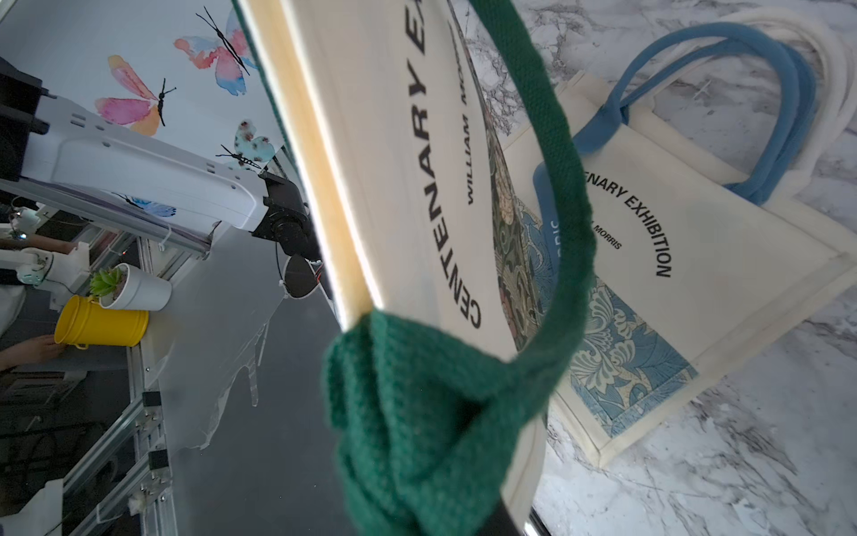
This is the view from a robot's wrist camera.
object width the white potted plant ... 0.088m
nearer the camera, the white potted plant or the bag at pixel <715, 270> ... The bag
